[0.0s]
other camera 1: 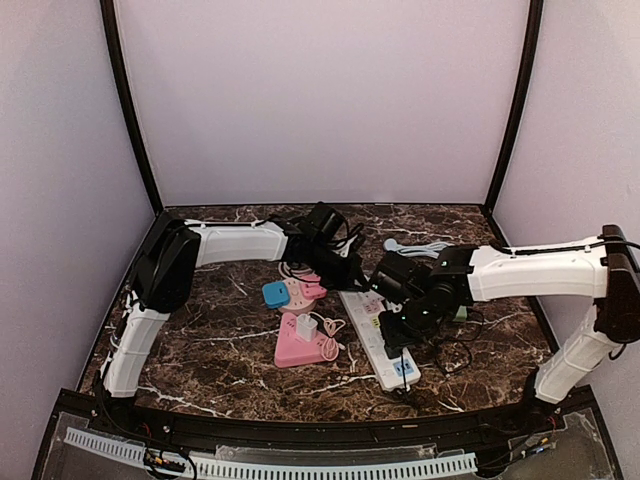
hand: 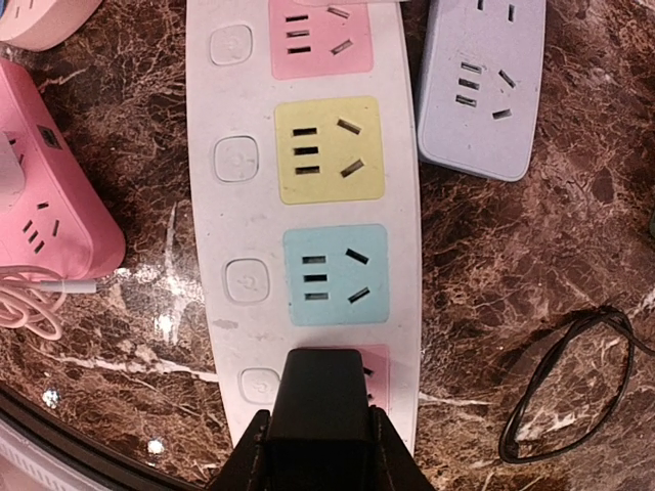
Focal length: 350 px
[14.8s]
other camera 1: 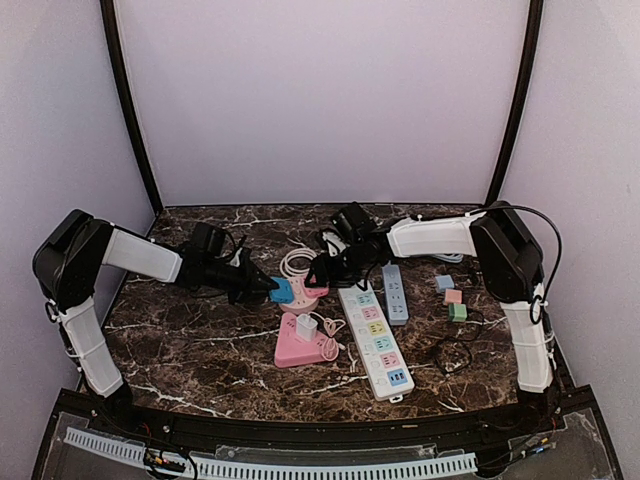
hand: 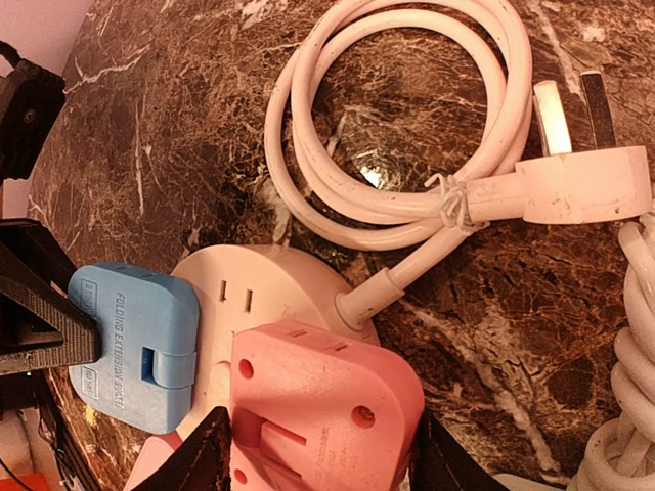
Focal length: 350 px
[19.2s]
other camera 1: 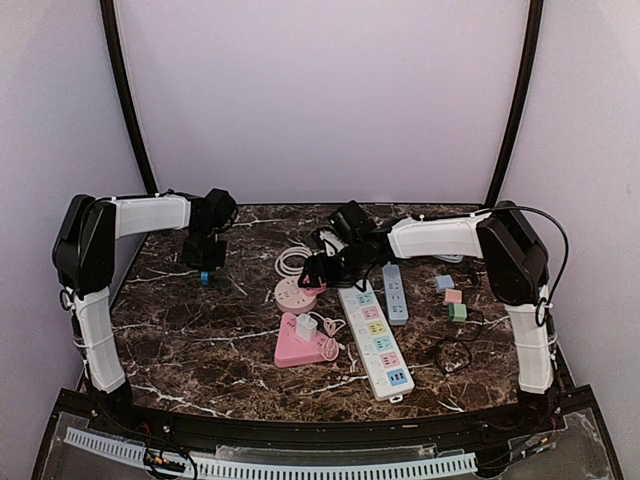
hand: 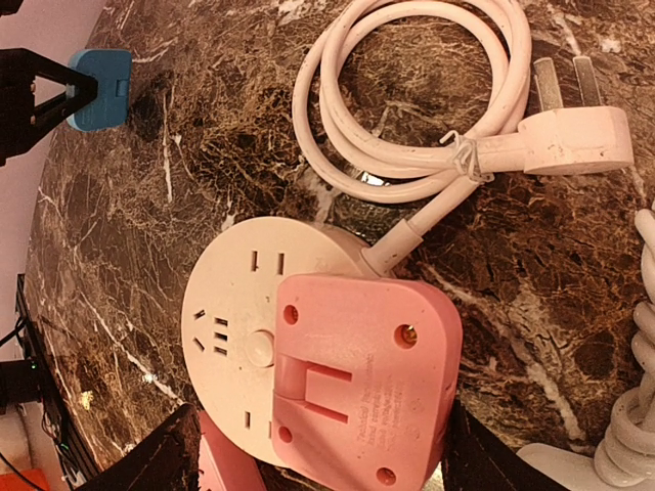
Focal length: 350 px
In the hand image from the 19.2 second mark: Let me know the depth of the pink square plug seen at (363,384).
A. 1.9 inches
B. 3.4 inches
B.
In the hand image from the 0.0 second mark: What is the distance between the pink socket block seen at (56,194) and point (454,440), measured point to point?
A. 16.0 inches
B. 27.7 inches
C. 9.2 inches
C.
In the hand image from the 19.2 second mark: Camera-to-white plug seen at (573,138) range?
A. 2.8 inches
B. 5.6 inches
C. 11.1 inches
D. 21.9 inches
A.
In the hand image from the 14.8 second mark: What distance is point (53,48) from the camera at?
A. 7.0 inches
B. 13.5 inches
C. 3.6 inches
B.
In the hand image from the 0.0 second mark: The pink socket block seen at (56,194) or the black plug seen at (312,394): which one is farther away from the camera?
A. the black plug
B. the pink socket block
B.
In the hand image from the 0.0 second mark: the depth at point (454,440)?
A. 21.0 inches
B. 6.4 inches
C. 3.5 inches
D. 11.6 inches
B.
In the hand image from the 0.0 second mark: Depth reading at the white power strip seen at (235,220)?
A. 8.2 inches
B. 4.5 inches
B.
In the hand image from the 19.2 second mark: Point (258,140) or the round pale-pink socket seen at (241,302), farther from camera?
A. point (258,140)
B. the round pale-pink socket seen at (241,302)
A.
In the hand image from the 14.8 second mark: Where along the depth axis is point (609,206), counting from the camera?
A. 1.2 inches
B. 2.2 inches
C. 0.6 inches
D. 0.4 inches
B.
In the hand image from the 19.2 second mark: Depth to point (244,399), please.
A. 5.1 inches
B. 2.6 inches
A.
